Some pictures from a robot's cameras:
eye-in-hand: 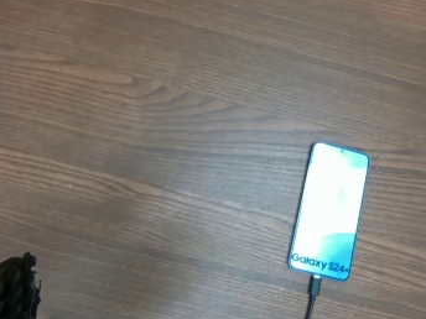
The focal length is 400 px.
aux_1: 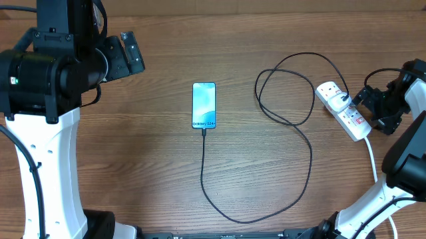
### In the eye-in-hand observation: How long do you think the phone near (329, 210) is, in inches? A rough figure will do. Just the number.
6

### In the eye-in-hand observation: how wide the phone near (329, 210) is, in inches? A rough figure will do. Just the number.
3

